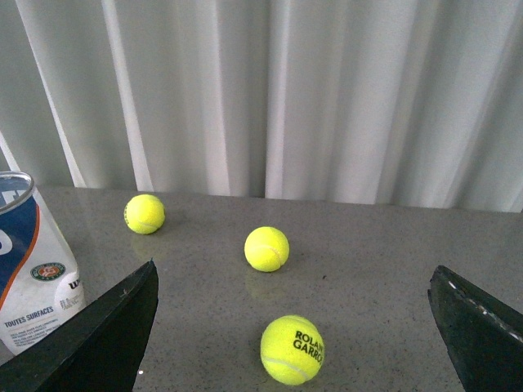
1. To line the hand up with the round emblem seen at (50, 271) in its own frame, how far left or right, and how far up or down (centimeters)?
You'd move 19.9 centimeters to the left and 13.2 centimeters down.
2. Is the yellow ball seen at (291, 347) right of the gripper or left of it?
Confirmed: right.
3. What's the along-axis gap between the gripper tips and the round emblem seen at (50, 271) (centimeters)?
Estimated 14.3 centimeters.
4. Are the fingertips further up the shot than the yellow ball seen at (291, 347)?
Yes.
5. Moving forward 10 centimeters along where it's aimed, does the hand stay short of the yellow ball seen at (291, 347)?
Yes
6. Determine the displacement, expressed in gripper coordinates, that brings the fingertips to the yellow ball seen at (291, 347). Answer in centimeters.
In the tool frame, the offset from the fingertips to the yellow ball seen at (291, 347) is 2.1 centimeters to the right, 22.0 centimeters down and 13.1 centimeters forward.
